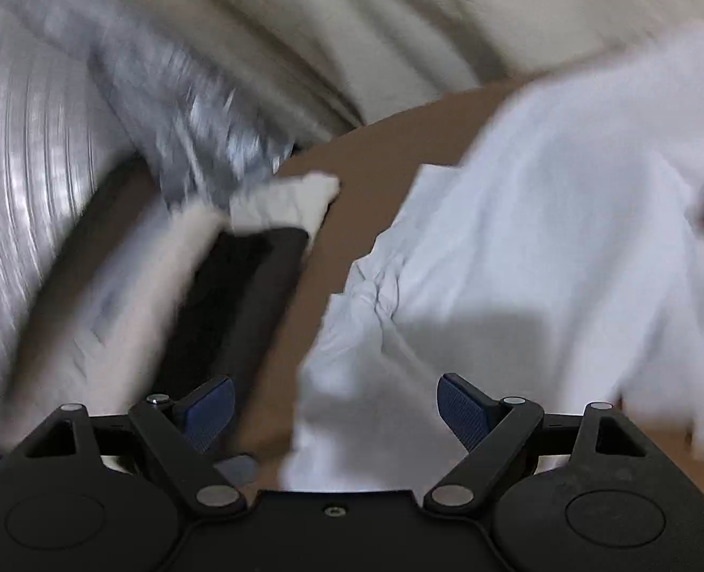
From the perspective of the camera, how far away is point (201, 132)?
3.334 feet

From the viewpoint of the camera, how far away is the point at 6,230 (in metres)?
0.710

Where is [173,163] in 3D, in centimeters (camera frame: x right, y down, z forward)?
(-51.1, -35.3, 102.4)

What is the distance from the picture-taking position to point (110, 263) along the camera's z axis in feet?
3.344

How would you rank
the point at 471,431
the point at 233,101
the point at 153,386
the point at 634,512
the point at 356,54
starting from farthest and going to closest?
the point at 233,101 → the point at 356,54 → the point at 153,386 → the point at 471,431 → the point at 634,512

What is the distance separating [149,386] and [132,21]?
1.046 m

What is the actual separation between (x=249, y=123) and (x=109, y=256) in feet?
1.872

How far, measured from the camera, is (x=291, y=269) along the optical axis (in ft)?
1.548

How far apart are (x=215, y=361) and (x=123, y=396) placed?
0.374 feet

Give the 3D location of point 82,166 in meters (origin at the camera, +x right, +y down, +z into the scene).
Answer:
(-0.682, -0.307, 0.813)

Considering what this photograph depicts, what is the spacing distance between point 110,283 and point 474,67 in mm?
1086

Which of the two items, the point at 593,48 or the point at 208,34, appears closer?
the point at 593,48

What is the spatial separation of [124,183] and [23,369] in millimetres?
637

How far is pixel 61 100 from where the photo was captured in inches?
29.76

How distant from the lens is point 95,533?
0.041 m

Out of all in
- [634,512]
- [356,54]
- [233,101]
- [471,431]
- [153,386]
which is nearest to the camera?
[634,512]

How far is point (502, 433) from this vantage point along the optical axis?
3.10 inches

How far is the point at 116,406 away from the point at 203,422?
0.333m

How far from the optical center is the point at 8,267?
0.723 metres

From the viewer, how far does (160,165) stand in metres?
1.016

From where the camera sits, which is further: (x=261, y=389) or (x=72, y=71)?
(x=72, y=71)

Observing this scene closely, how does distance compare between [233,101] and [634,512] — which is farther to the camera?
[233,101]

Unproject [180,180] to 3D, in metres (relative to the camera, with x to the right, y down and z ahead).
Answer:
(-0.491, -0.306, 1.045)
